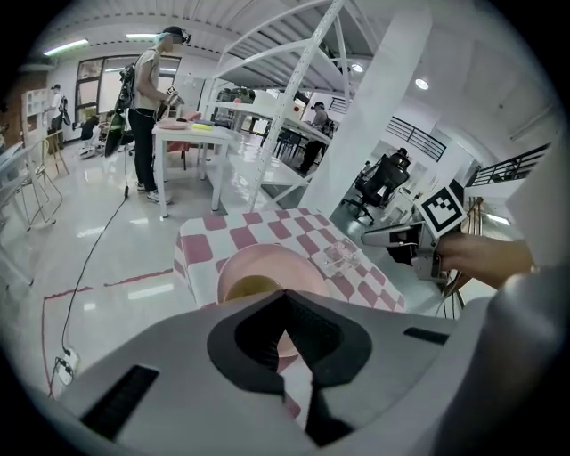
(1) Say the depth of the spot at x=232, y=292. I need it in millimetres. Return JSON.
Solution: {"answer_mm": 204}
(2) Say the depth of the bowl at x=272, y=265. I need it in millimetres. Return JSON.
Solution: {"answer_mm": 335}
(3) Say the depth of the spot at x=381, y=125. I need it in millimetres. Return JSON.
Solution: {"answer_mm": 655}
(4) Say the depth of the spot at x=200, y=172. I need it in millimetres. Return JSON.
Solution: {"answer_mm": 1622}
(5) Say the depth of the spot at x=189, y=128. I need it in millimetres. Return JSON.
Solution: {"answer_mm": 781}
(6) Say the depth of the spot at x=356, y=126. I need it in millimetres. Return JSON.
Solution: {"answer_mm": 671}
